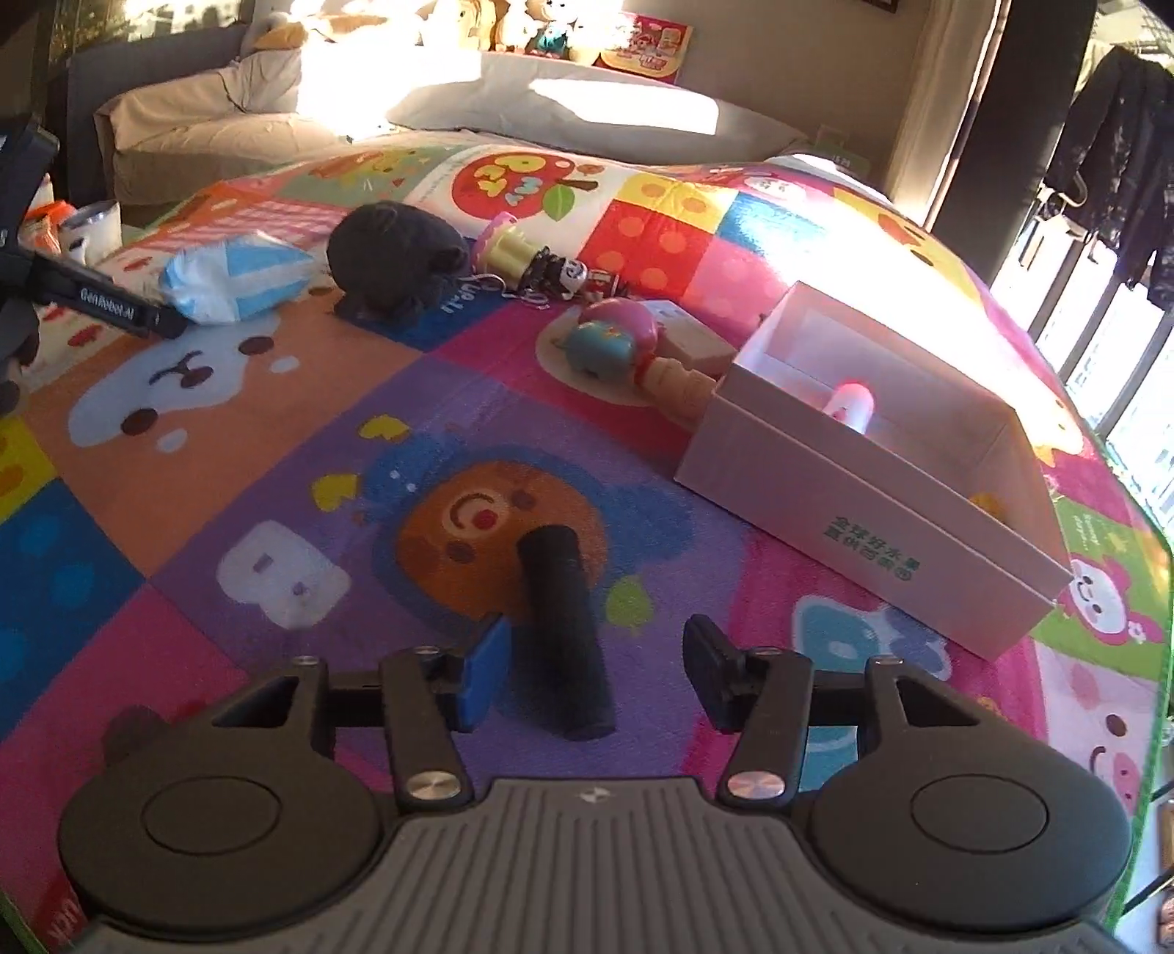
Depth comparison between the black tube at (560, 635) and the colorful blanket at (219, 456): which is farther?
I'd go with the colorful blanket.
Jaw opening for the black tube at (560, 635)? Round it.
2 cm, roughly.
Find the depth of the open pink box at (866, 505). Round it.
The camera is 22 cm from the open pink box at (866, 505).
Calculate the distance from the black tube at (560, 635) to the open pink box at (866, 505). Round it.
~14 cm
